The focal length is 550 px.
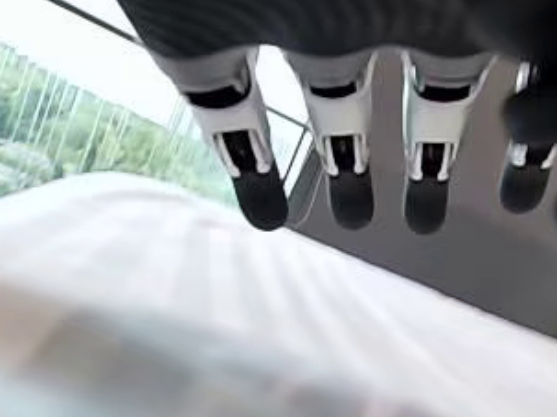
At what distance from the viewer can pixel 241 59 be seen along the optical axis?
0.101 meters

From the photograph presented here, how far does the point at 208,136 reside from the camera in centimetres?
14.0

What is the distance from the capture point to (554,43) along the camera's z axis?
5.3 cm

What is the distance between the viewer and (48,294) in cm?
23.4

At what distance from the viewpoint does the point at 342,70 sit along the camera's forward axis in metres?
0.110

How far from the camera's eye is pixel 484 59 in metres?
0.090

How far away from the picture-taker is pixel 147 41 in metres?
0.096

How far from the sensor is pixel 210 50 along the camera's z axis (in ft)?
0.305

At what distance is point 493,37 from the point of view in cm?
6.0
